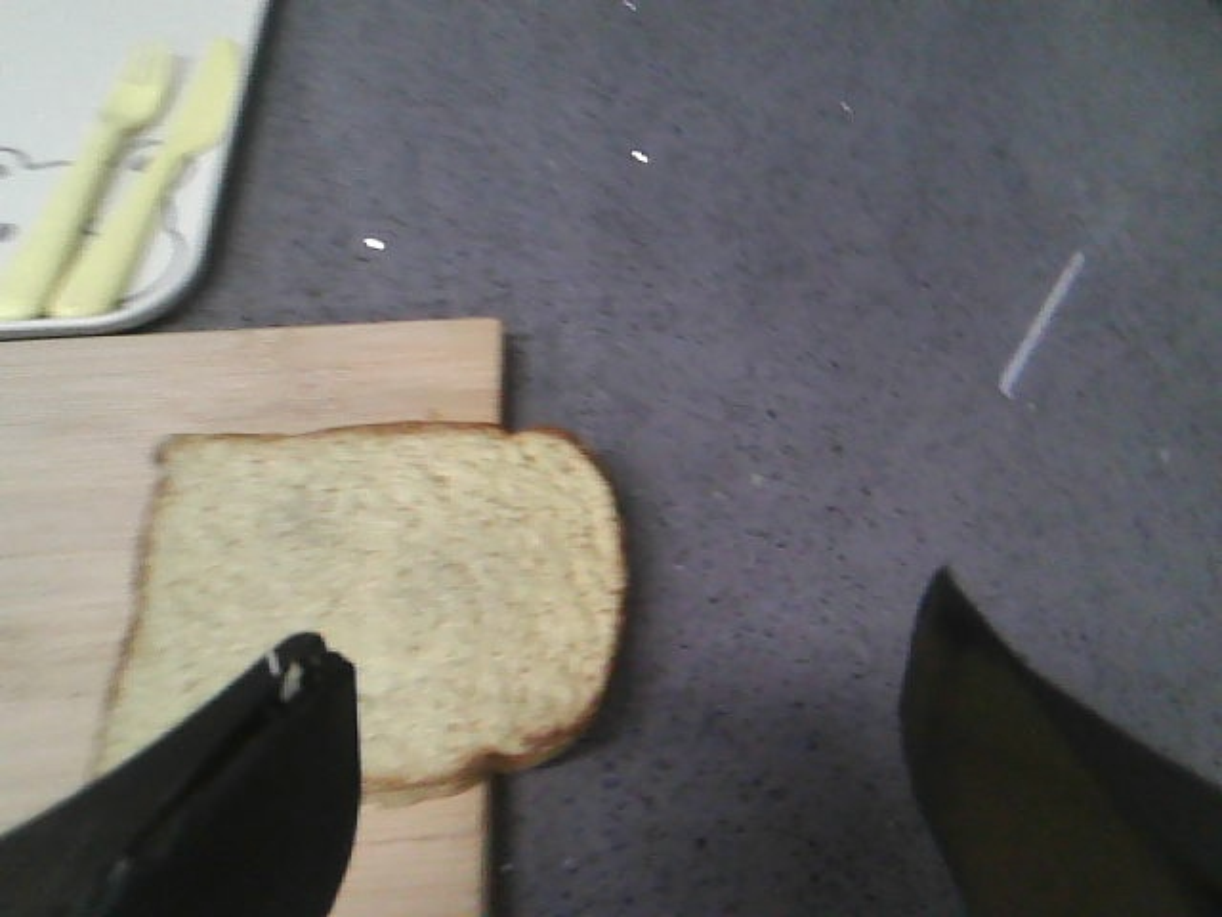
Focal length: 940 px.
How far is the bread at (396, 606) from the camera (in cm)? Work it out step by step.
Actual size ≈ 14.8 cm
Endpoints: (141, 579), (620, 630)
Size in the image = √((620 − 141)² + (630 − 579)²) = 482 px
Depth = focal length × actual size ÷ size in the image = 940 × 14.8 ÷ 482 = 28.9 cm
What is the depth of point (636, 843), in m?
0.27
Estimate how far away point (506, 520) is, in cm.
29.3
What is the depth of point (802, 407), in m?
0.35
